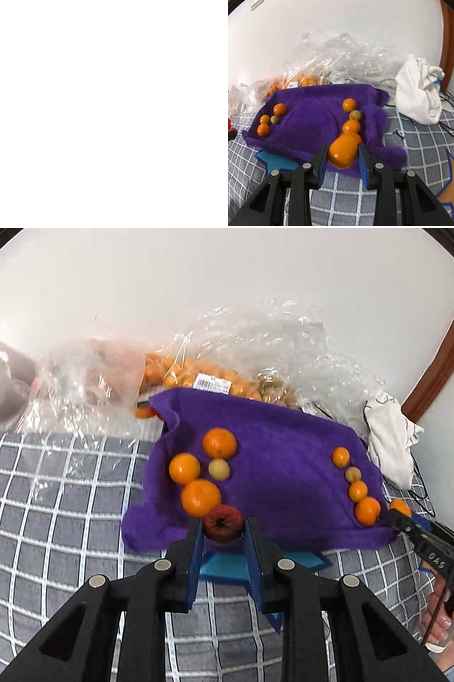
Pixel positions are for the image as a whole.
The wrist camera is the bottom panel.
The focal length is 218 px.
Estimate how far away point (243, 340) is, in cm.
32.8
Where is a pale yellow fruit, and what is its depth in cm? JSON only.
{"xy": [218, 469], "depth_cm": 23.9}
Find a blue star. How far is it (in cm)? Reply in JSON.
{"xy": [227, 567], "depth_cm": 19.9}
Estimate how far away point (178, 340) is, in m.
0.304
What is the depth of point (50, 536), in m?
0.162
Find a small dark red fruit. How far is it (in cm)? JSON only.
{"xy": [223, 524], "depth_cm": 11.3}
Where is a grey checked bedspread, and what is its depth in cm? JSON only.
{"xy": [50, 506], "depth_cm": 17.9}
